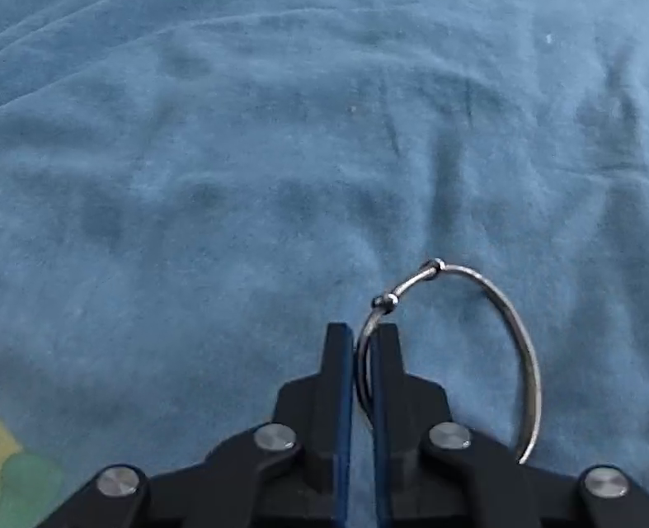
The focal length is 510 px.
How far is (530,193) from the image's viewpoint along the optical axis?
180 mm

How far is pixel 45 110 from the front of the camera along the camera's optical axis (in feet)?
0.585

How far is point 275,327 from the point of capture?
152mm

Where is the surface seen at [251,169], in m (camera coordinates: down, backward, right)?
(-0.032, -0.173, -0.025)

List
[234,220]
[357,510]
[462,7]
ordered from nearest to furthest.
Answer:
1. [357,510]
2. [234,220]
3. [462,7]

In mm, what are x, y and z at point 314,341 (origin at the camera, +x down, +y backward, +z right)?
(23, -151, -3)

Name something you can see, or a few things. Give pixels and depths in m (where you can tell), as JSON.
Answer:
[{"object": "silver bangle", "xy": [526, 355]}, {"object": "bed", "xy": [286, 45], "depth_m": 0.202}]

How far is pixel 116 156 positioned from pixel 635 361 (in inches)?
7.83

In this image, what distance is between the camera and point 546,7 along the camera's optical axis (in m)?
0.237

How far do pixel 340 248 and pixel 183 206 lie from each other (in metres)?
0.054

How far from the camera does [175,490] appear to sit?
0.075m

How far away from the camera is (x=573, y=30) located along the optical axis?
0.751ft

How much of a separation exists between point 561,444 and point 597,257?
0.071 m

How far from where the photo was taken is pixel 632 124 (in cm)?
20.0

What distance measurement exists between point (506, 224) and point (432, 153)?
3.9 centimetres

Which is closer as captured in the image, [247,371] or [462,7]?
[247,371]

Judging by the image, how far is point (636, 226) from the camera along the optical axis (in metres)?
0.174

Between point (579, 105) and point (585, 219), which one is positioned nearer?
point (585, 219)
